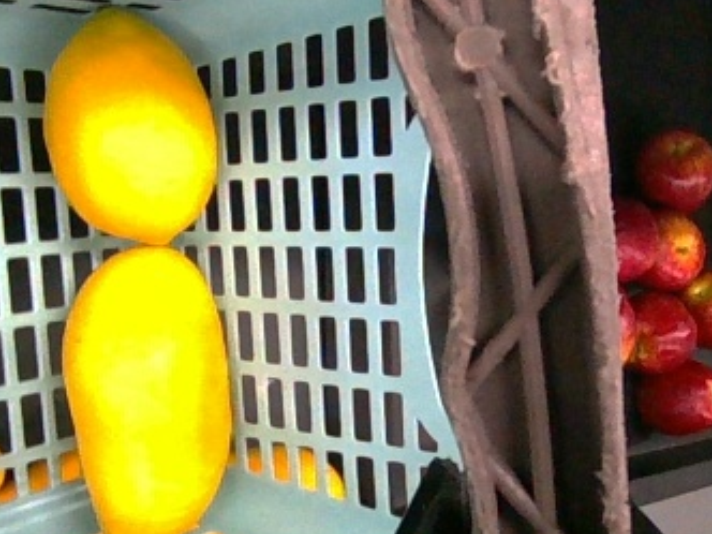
**Question:** What depth does the camera see the point at (187, 378) at in m?
**Answer:** 0.32

**Question:** Give me the depth of the point at (337, 526). (Unit: m)
**Answer:** 0.31

**Question:** What's the range from the camera to the point at (174, 303) in m?
**Answer:** 0.32

**Question:** Tell me the distance from the viewpoint to the point at (303, 329). (Unit: m)
**Answer:** 0.32

